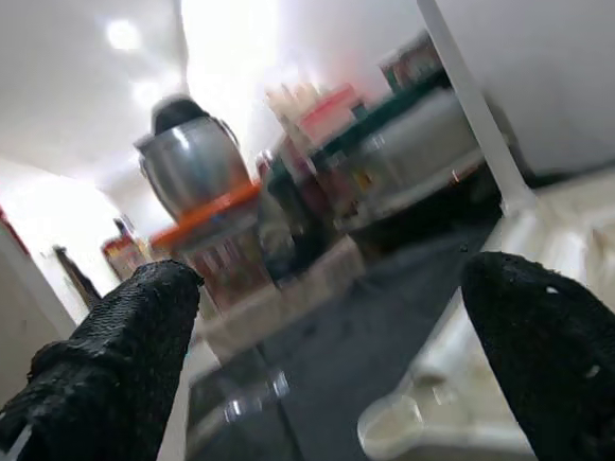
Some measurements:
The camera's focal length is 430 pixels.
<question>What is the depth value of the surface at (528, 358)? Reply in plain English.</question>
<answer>The camera is separated from the surface at (528, 358) by 77 mm.</answer>
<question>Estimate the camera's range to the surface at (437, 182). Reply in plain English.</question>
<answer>The surface at (437, 182) has a depth from the camera of 864 mm.</answer>
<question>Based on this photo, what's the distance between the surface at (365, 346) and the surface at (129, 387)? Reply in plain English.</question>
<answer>As the crow flies, the surface at (365, 346) to the surface at (129, 387) is 544 mm.</answer>
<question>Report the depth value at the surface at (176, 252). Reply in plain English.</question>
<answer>The surface at (176, 252) appears at a camera distance of 1173 mm.</answer>
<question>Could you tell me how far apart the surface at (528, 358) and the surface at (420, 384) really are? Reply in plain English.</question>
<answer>Between the surface at (528, 358) and the surface at (420, 384), the distance is 340 mm.</answer>
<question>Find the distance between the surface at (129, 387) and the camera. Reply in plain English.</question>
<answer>In camera coordinates, the surface at (129, 387) has a depth of 65 mm.</answer>
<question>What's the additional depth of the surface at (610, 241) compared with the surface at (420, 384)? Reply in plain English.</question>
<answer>The distance from the camera to the surface at (610, 241) exceeds that to the surface at (420, 384) by 86 mm.</answer>
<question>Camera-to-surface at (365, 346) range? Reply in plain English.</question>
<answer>Seen from the camera, the surface at (365, 346) lies at a depth of 583 mm.</answer>
